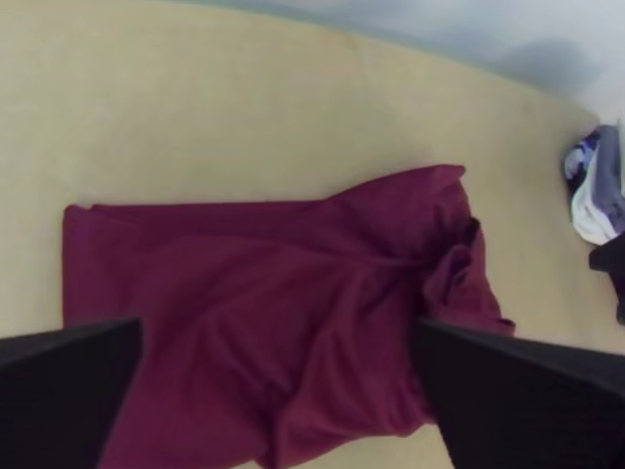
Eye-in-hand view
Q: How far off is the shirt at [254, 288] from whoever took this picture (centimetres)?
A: I'd estimate 26.6cm.
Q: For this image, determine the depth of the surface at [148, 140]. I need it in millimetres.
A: Its depth is about 274mm.
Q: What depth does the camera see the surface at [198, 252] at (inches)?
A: 10.1in from the camera.
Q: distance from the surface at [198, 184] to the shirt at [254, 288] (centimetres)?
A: My estimate is 7.8cm.
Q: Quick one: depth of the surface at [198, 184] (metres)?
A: It's roughly 0.285m from the lens.
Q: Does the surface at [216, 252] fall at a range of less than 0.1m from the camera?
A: No
